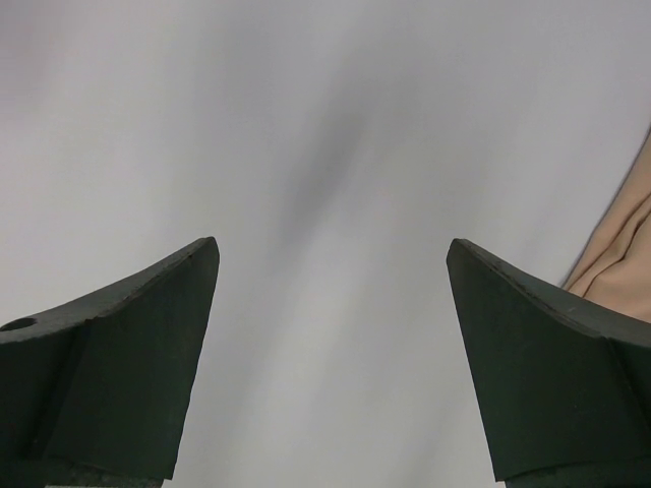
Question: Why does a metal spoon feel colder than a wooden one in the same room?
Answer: Metal conducts heat away from your hand faster than wood does.

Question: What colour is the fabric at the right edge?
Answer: The fabric at the right edge is tan.

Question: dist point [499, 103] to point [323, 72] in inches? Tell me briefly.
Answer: It's about 5.5 in.

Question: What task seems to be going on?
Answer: Possibly handling or folding cloth

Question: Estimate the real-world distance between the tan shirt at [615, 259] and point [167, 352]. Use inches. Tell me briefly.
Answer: They're about 13.5 in apart.

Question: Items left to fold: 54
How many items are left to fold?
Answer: 54 items

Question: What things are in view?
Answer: Two dark gripper fingers, tan fabric, a pale surface

